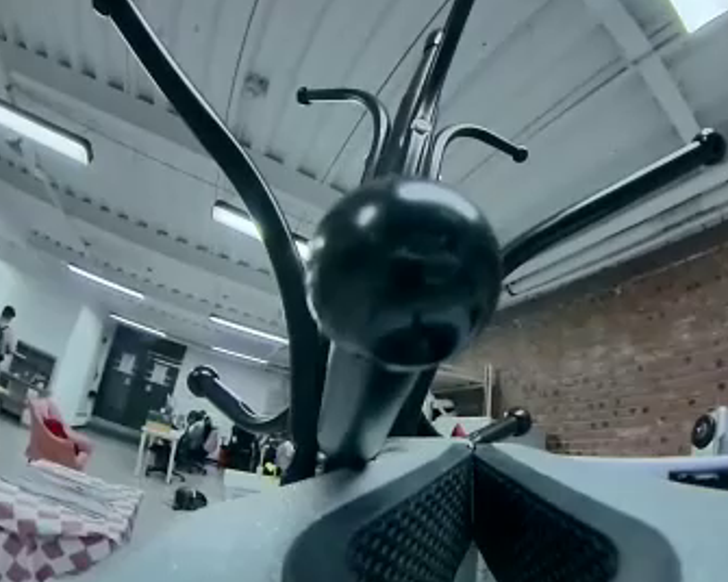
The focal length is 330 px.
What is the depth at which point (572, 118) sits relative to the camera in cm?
133.2

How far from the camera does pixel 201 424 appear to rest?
236.59 inches

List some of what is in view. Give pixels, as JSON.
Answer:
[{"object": "round hook knob", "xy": [405, 270]}]

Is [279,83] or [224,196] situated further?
[224,196]

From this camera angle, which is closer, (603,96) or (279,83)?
(603,96)

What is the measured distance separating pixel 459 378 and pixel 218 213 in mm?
2099

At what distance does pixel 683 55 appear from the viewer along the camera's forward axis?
80.5 cm

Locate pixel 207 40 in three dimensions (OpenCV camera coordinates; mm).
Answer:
(-907, -1280, 1505)

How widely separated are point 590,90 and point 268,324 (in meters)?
4.562

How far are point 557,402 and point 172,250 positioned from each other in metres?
4.023

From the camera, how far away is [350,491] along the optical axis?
8.6 cm

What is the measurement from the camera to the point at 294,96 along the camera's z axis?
173.7 cm

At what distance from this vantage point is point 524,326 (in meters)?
2.369

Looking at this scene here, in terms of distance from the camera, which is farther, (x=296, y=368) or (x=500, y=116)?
(x=500, y=116)

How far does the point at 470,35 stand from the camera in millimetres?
1171

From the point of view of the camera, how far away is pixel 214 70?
5.505 ft

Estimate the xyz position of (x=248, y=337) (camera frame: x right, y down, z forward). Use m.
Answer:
(-1.610, 0.639, 4.693)

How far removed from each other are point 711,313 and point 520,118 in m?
1.498
